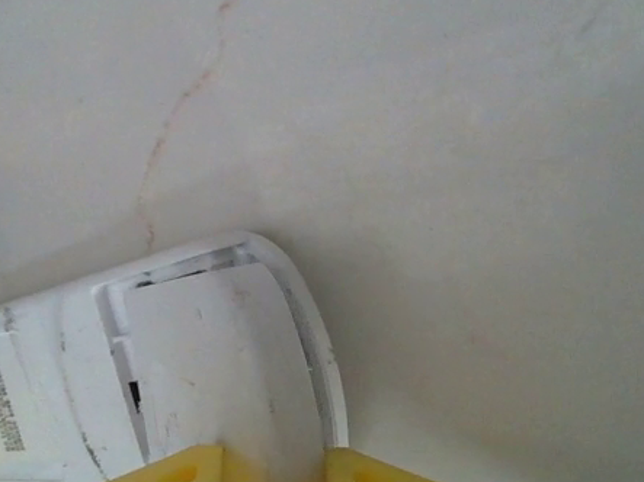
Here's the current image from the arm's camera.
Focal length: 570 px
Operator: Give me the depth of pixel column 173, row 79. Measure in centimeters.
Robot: The camera is 11.9 cm from pixel column 173, row 79.
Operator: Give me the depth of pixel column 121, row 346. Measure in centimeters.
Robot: The camera is 11.4 cm from pixel column 121, row 346.
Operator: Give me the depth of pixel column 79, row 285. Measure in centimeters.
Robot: The camera is 12.1 cm from pixel column 79, row 285.
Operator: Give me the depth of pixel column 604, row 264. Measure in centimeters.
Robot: The camera is 8.6 cm from pixel column 604, row 264.
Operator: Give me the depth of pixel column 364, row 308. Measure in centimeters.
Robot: The camera is 10.5 cm from pixel column 364, row 308.
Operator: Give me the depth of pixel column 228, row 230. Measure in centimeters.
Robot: The camera is 11.7 cm from pixel column 228, row 230.
